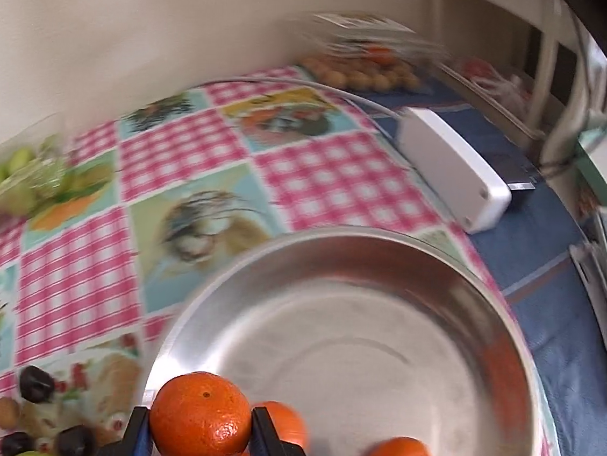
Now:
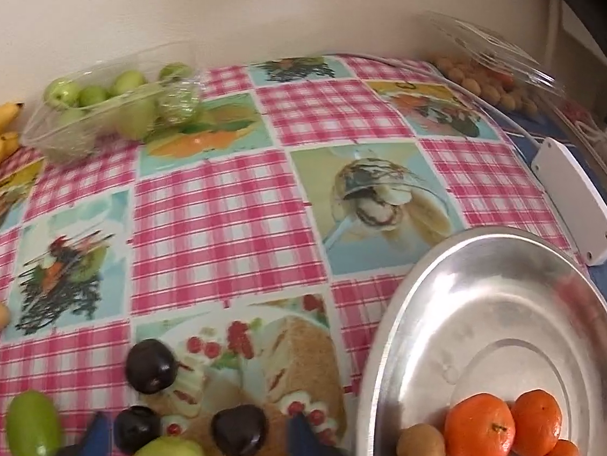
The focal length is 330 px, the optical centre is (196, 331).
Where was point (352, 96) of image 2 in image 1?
[200, 129]
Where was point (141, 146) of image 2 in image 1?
[29, 220]
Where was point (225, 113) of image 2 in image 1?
[91, 176]
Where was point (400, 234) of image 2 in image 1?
[213, 261]
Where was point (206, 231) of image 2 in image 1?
[63, 292]
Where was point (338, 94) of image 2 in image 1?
[187, 131]
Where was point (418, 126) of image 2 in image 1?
[257, 144]
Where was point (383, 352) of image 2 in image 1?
[151, 378]
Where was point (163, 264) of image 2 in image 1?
[36, 323]
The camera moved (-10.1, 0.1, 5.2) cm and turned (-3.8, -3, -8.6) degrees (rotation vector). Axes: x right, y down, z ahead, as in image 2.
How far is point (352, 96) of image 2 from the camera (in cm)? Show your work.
In image 1: (200, 129)
Lens distortion: too large to triangulate
Estimated depth ≈ 23.7 cm
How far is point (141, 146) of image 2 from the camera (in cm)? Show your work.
In image 1: (29, 220)
Lens distortion: too large to triangulate
Estimated depth ≈ 27.2 cm
